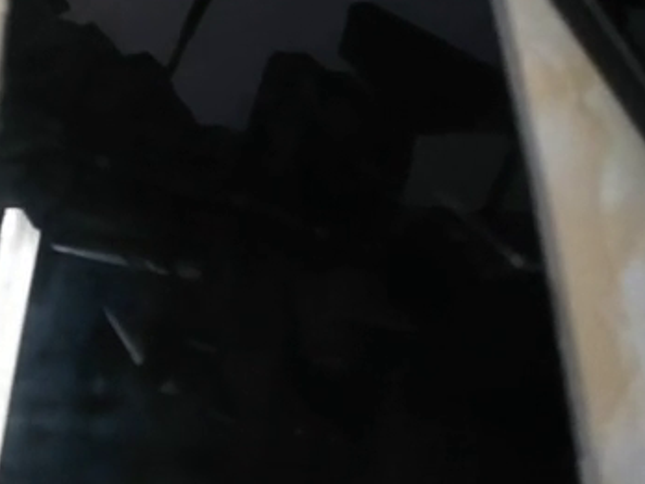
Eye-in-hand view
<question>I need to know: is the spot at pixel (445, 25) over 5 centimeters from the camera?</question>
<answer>Yes</answer>
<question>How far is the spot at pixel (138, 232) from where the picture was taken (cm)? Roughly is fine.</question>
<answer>About 11 centimeters</answer>
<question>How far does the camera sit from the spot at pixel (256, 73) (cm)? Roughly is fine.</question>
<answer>About 12 centimeters</answer>
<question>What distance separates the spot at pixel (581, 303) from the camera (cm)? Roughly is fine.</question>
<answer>About 13 centimeters</answer>
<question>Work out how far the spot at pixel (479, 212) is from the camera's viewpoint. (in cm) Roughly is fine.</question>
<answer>About 12 centimeters</answer>
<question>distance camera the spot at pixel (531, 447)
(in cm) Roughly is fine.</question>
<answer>About 11 centimeters</answer>
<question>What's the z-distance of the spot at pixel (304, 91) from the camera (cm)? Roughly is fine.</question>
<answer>About 12 centimeters</answer>
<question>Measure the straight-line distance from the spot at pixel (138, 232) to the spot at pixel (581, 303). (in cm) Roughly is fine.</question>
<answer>About 6 centimeters</answer>
